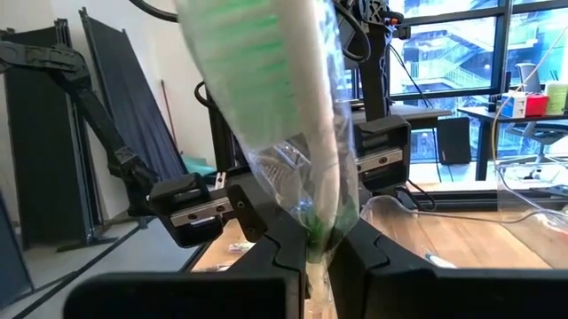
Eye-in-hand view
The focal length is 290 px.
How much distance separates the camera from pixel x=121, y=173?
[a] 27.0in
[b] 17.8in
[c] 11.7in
a
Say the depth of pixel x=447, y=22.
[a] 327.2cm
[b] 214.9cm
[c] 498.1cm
a
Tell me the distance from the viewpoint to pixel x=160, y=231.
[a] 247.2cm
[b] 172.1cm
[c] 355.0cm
a
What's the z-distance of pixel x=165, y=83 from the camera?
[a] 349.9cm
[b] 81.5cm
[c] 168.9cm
a
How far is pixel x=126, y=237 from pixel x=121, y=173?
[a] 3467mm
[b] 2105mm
b
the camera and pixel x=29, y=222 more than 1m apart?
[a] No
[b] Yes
b
